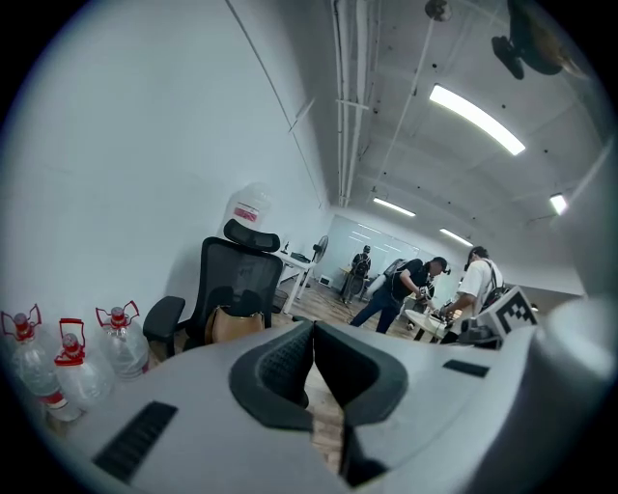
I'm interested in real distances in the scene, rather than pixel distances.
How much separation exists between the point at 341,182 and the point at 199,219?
323.9 cm

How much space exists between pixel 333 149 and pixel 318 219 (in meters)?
1.929

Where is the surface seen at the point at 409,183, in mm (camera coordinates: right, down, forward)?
(2875, -1840, 3554)

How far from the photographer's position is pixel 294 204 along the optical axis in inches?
89.91

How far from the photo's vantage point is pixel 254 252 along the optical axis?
95.0 centimetres

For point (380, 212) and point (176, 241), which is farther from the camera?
point (380, 212)

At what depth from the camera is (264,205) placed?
110.1cm

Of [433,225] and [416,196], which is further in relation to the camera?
[433,225]

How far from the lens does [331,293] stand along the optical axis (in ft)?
12.990

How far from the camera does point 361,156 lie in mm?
3193

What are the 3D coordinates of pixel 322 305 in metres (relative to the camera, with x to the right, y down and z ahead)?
(0.238, 1.201, 2.879)

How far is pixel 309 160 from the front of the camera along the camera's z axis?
212.4cm

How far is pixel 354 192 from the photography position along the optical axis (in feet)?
14.904

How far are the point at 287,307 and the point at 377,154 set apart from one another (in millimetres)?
3974

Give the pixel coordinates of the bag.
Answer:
(235,325)

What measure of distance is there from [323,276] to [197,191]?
420.3 cm

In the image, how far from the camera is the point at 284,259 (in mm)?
1990

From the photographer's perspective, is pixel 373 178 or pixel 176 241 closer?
pixel 176 241
